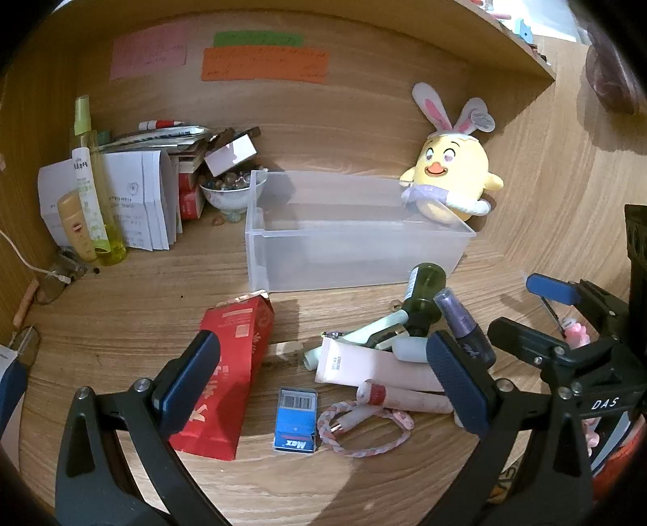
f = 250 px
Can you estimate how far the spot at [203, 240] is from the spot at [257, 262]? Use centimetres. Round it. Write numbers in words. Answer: Fourteen centimetres
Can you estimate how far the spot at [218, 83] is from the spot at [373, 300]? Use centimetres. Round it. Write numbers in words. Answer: Thirty-nine centimetres
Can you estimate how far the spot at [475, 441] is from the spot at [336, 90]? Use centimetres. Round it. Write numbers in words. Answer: Fifty centimetres
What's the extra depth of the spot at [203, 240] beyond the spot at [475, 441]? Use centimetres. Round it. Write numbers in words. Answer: Seventeen centimetres
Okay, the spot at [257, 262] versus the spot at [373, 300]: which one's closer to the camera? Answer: The spot at [257, 262]
